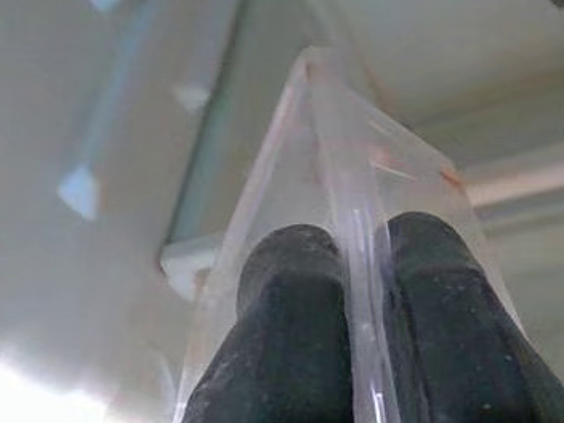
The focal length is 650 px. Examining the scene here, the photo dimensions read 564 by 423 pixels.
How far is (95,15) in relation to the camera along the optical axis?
0.26 metres

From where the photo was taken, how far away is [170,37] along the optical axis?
0.980 feet

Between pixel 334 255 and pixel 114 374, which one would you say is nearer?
pixel 334 255

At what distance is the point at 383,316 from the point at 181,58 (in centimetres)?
25.0

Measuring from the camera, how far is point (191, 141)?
29.3 centimetres

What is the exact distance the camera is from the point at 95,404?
230 mm

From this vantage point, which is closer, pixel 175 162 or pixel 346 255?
pixel 346 255

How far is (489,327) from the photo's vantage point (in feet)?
0.21

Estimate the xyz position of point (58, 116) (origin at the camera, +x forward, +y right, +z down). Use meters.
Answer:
(0.237, -0.081, -0.034)

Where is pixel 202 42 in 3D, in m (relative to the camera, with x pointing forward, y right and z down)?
(0.318, -0.039, -0.083)

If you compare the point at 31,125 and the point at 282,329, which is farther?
the point at 31,125

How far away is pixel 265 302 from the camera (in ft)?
0.23

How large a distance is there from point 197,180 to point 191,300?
0.05 metres

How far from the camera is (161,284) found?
10.35 inches

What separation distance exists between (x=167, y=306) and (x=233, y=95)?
12.0 centimetres

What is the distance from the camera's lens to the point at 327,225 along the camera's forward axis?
91 millimetres

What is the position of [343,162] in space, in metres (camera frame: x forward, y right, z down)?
(0.108, 0.010, -0.008)

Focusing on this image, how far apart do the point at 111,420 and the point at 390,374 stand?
0.19m

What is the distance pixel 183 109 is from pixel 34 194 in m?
0.09

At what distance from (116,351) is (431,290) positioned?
192mm

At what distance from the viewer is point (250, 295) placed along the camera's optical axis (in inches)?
2.94
